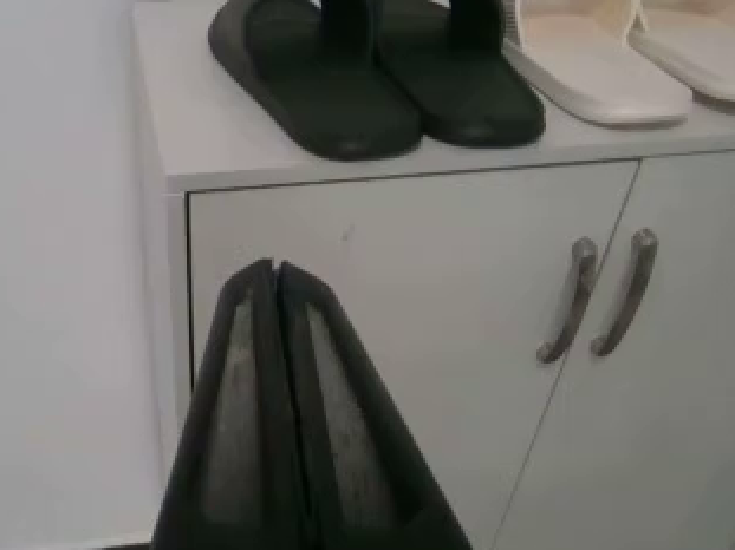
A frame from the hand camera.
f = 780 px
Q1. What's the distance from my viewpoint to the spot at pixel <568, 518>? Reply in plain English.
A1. Looks like 73 centimetres.

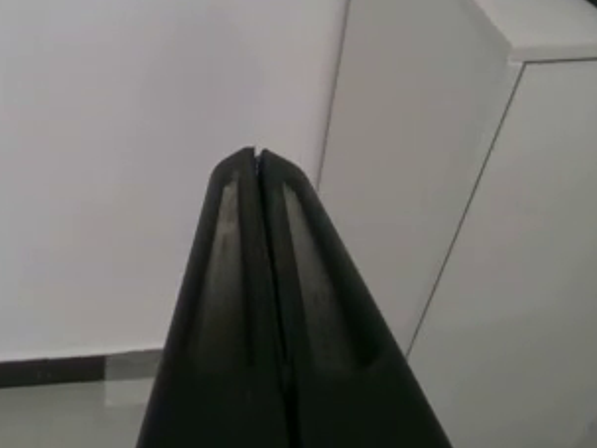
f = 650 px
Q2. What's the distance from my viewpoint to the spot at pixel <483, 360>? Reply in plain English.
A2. Looks like 65 centimetres.

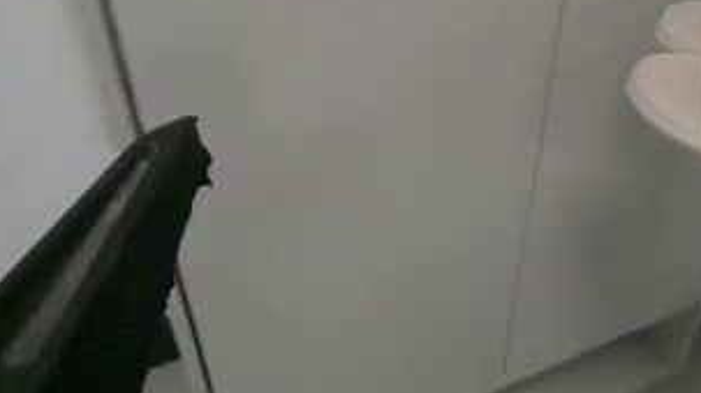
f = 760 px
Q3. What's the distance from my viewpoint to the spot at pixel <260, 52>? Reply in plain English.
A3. Looks like 41 centimetres.

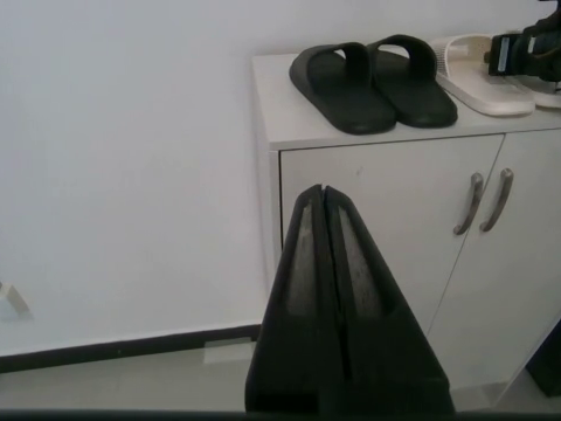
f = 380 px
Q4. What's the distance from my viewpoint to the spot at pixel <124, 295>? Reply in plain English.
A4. Looks like 95 centimetres.

